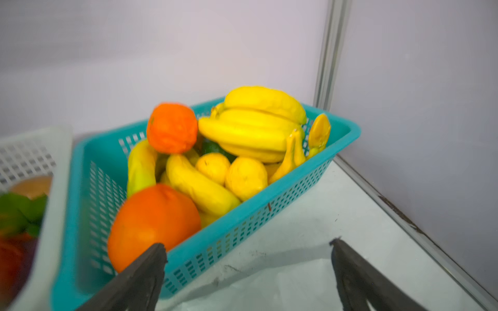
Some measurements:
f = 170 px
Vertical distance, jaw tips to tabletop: 13.2 centimeters
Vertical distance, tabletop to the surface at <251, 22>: 22.9 centimeters
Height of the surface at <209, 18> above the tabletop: 23.8 centimeters
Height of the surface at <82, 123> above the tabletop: 8.1 centimeters
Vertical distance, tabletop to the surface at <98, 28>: 23.3 centimeters
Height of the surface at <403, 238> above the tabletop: 0.0 centimeters
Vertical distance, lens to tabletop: 22.6 centimeters
